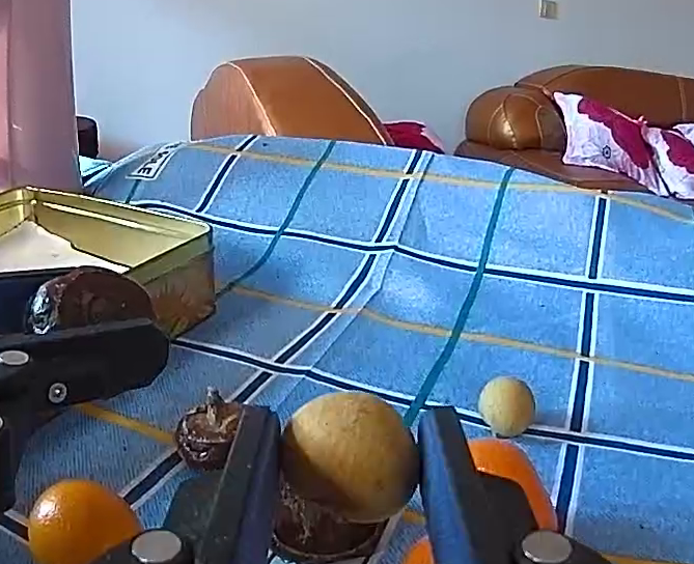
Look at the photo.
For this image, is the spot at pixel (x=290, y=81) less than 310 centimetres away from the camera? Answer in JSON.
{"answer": true}

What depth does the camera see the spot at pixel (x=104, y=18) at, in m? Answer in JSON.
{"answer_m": 2.243}

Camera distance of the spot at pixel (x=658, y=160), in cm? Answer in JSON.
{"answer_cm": 232.9}

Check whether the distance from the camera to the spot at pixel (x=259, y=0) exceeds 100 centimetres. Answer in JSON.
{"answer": true}

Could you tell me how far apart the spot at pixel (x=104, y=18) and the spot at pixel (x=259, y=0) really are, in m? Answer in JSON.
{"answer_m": 0.636}

